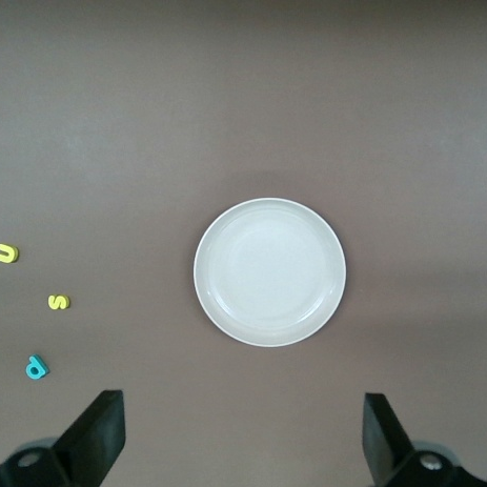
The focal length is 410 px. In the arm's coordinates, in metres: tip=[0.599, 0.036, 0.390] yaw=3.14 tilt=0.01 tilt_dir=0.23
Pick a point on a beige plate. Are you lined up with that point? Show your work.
Beige plate: pixel (268, 274)
Where the gripper would land: (266, 264)
Offset right in the image ≈ 0.002 m
Offset up in the image ≈ -0.013 m
Image right, in the arm's axes = (cos(yaw), sin(yaw)) = (cos(3.14), sin(3.14)) = (-1.000, 0.002)
Image up, in the arm's axes = (-sin(yaw), cos(yaw)) = (-0.002, -1.000)
Move = offset right × image right + offset up × image up = 0.002 × (-1.000, 0.002) + (-0.013) × (-0.002, -1.000) = (-0.002, 0.013) m
Goal = tip + move = (0.599, 0.036) + (-0.002, 0.013) = (0.597, 0.049) m
Length of the move = √((-0.002)² + 0.013²) = 0.013 m
Lined up (within 0.02 m)? 0.013 < 0.02, so yes
